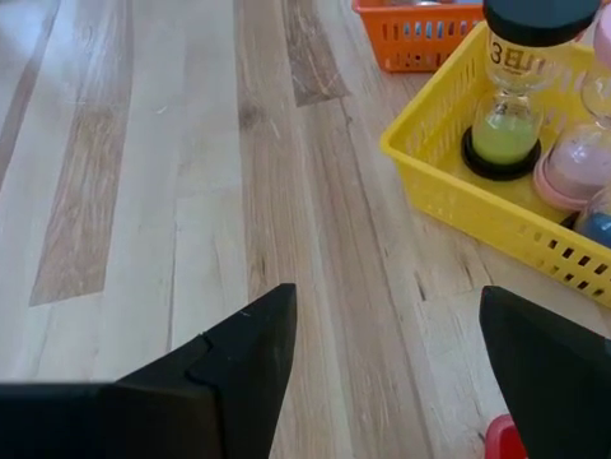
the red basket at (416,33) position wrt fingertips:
3.2 cm to the right, 8.2 cm up and 20.0 cm forward
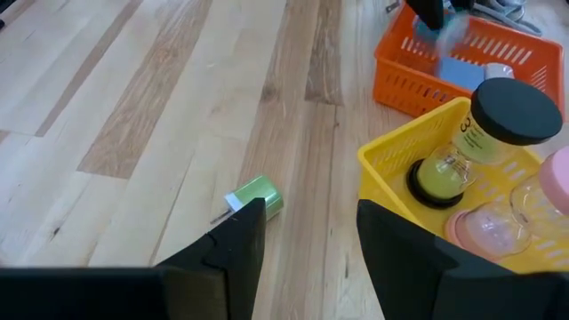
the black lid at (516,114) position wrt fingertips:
11.7 cm to the right, 2.5 cm up and 6.2 cm forward
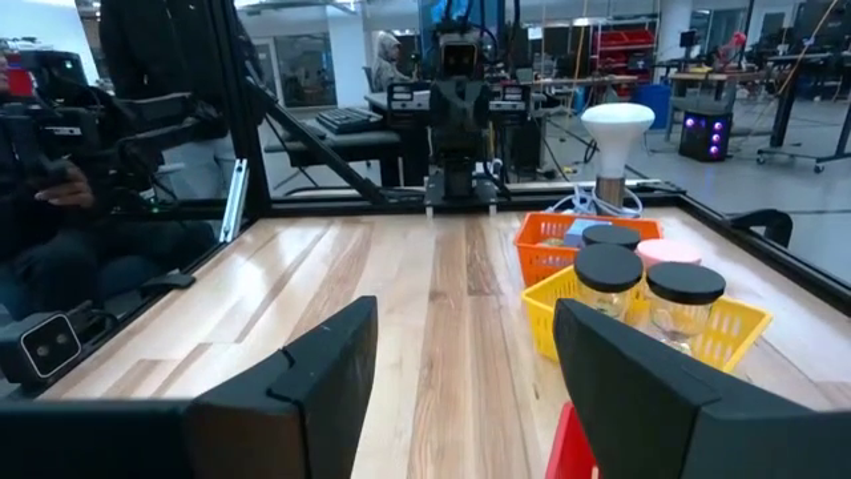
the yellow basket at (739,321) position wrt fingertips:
22.9 cm to the right, 11.6 cm down and 19.1 cm forward
